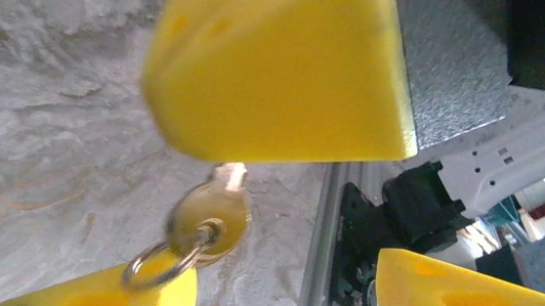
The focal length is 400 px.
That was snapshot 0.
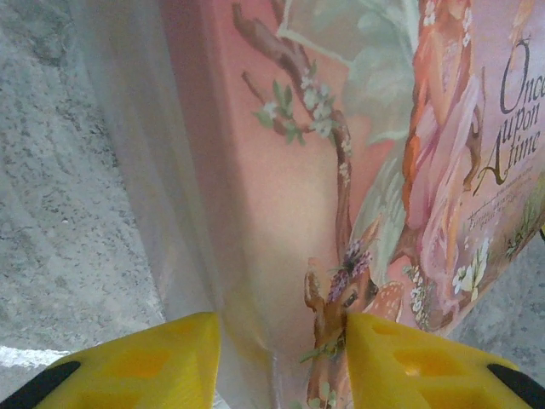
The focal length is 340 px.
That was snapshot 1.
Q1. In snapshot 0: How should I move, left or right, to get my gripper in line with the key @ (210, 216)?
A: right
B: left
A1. B: left

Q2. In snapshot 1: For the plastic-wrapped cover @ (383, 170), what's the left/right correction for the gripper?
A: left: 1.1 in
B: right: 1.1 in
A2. B: right: 1.1 in

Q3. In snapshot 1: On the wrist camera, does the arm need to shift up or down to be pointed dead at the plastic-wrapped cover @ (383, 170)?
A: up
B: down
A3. A: up

